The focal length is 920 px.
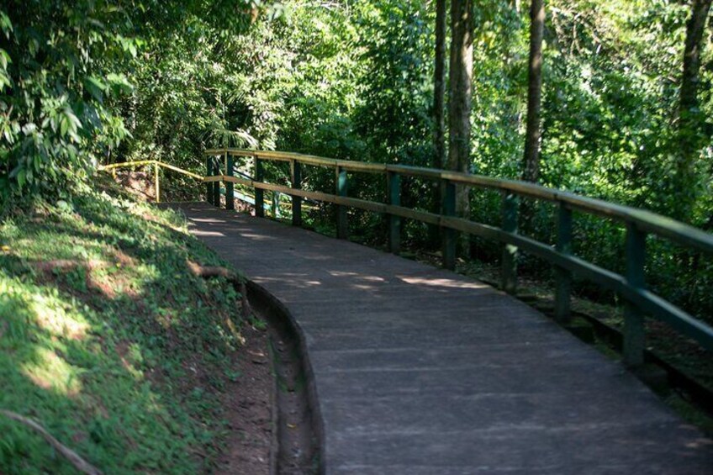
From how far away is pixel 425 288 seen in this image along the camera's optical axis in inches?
396

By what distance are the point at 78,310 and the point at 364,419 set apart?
2001 mm

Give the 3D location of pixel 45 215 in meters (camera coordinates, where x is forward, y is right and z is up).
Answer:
(9.14, -3.07, 0.22)

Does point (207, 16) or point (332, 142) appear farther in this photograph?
point (332, 142)

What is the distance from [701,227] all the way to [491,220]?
373 cm

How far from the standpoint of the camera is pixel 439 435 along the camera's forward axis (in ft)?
18.5

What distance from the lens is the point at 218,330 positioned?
310 inches

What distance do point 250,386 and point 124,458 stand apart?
2.67m

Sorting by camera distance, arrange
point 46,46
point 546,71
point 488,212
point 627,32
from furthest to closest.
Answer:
1. point 627,32
2. point 546,71
3. point 488,212
4. point 46,46

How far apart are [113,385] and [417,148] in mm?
10623

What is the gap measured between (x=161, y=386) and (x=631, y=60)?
18335 millimetres

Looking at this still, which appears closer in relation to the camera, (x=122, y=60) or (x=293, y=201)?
(x=122, y=60)

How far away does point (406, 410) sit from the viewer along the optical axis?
6.11m

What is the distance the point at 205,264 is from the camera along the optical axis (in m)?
9.30

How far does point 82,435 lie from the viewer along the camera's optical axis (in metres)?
4.54

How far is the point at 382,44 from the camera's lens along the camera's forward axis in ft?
53.3

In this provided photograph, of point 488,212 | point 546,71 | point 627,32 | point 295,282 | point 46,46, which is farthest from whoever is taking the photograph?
point 627,32

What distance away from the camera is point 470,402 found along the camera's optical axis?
624 centimetres

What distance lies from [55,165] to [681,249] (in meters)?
6.73

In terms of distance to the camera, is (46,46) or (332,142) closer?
(46,46)

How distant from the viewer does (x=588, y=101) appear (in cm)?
1552

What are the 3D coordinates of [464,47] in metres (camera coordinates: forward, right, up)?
(13.70, 1.60, 2.82)

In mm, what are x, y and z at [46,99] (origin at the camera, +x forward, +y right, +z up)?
(8383, -2809, 1250)
